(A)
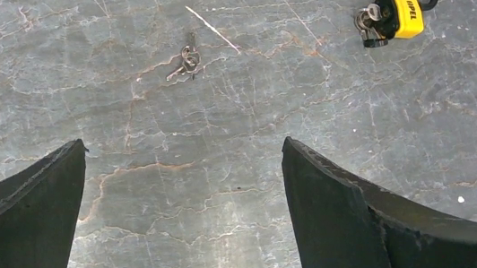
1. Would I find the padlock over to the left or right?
right
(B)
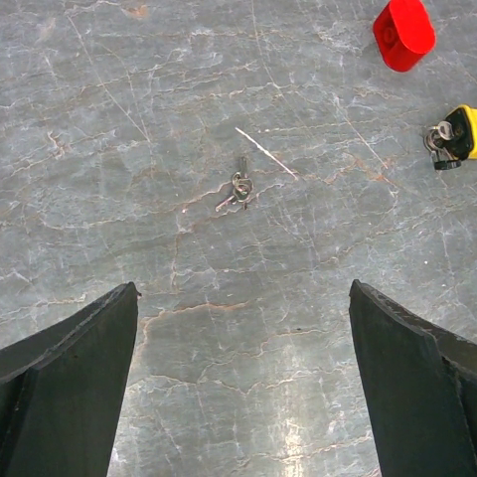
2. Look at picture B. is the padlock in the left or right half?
right
